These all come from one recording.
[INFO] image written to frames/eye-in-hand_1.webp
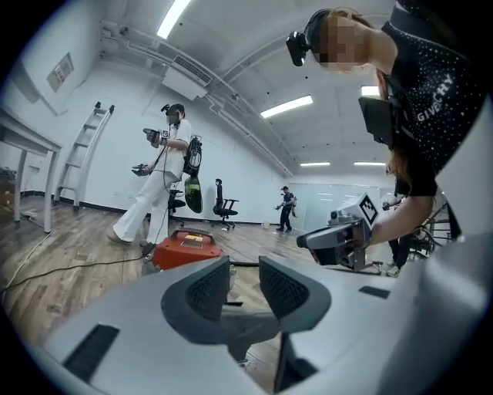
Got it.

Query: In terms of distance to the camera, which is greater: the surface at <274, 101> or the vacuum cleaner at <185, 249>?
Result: The surface at <274, 101>.
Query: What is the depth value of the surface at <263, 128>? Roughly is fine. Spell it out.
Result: Thirteen feet.
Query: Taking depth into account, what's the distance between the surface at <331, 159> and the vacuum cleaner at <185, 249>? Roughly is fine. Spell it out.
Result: Twenty-three feet.
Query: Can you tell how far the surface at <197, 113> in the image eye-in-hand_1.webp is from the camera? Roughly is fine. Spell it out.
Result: Nine feet.
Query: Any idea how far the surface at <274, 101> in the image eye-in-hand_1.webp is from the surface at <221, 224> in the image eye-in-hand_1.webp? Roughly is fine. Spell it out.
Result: Thirteen feet.
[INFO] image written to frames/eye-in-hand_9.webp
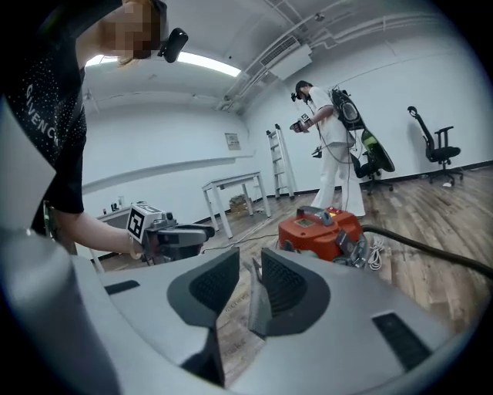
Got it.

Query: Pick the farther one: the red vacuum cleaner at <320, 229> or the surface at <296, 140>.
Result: The surface at <296, 140>.
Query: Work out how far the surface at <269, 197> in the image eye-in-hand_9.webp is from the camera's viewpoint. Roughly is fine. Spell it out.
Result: Twelve feet.
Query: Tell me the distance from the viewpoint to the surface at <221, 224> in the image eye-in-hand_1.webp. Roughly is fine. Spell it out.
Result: Eleven feet.
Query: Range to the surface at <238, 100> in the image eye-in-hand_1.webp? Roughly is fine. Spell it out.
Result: Nine feet.
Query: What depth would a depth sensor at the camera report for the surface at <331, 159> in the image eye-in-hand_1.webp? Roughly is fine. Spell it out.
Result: Seventeen feet.
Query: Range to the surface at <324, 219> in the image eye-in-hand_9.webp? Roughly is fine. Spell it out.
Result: One foot.
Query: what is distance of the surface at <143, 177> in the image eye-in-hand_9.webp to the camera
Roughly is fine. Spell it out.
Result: Seven feet.
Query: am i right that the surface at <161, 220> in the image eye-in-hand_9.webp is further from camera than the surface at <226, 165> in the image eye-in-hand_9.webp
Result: Nope.
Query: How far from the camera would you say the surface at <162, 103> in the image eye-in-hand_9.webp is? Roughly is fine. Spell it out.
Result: Seven feet.
